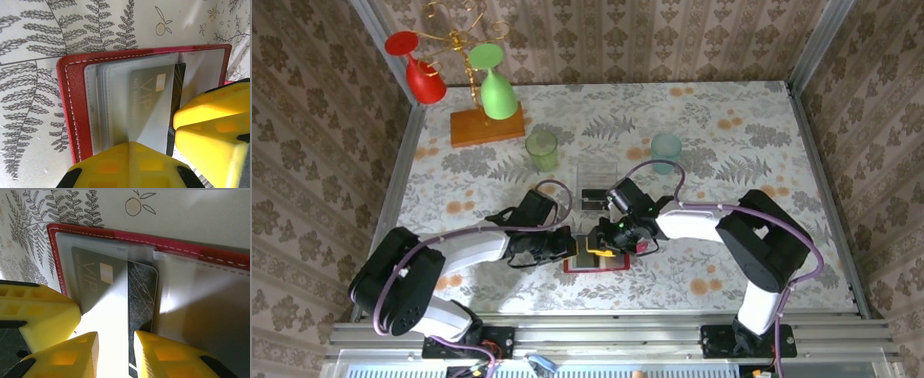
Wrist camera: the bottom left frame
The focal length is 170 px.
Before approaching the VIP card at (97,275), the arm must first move 0.01m to the left and 0.03m up.
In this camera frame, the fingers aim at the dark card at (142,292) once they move up.
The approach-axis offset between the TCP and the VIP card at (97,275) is 0.02m.
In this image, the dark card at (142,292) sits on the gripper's right.
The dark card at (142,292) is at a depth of 0.08m.
